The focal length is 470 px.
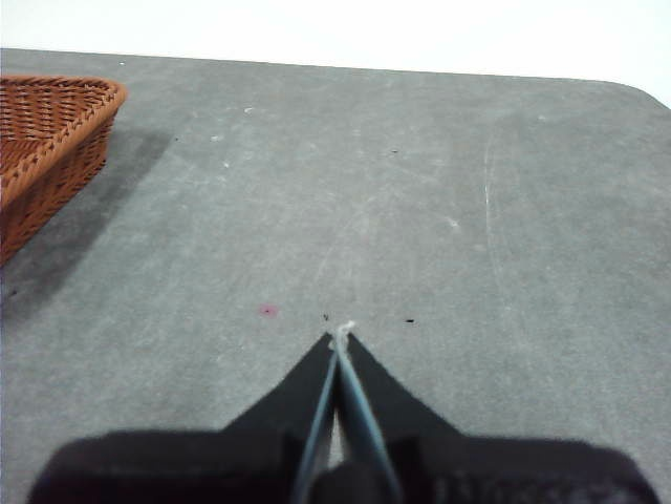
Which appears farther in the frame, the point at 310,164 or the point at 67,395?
the point at 310,164

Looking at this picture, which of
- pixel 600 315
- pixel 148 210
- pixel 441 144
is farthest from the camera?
pixel 441 144

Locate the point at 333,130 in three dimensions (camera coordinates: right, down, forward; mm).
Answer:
(-11, -131, 517)

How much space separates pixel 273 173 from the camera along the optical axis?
1.417ft

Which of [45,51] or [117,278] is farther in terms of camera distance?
[45,51]

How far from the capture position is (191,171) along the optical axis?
1.403 ft

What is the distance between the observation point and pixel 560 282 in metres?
0.329

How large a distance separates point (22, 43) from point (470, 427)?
810mm

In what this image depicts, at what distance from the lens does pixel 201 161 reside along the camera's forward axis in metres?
0.444

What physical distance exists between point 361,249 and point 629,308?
18.3 cm

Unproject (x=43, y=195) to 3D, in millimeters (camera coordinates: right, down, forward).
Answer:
(-204, -37, 323)

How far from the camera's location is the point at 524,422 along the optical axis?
0.241 meters

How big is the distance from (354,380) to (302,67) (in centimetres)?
66.3

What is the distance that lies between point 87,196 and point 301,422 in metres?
0.372

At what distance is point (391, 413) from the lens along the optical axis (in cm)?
8.5

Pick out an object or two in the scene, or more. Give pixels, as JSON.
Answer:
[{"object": "basket", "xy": [47, 137]}]

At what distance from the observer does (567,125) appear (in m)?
0.556

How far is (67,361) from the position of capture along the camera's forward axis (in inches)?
10.09
